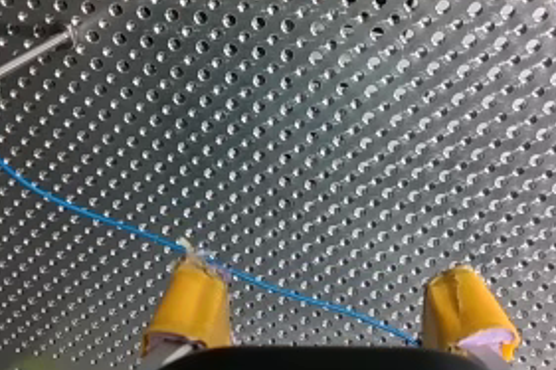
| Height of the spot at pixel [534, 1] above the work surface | 0.0 cm |
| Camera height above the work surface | 39.1 cm |
